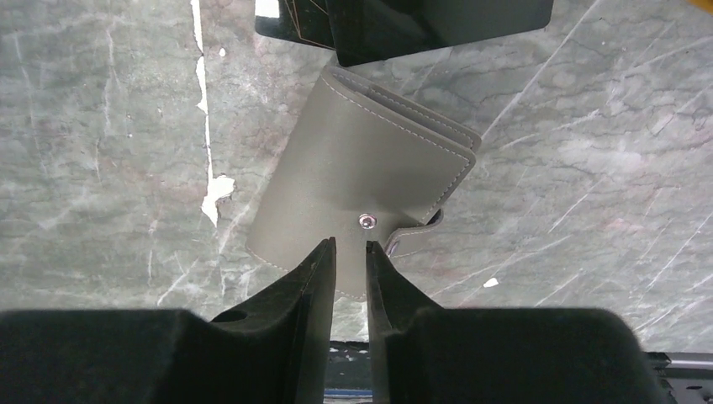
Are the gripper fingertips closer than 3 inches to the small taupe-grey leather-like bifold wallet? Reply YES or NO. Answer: YES
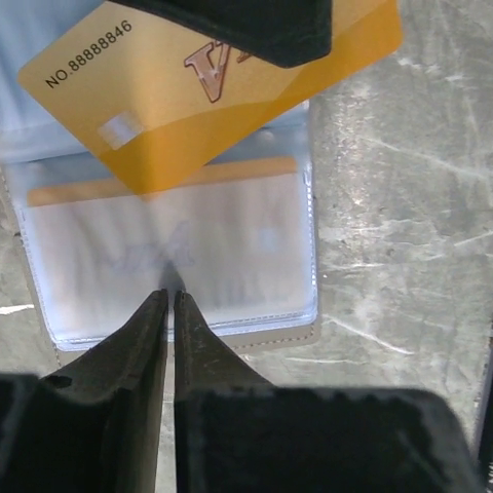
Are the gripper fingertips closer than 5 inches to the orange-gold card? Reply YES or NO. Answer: YES
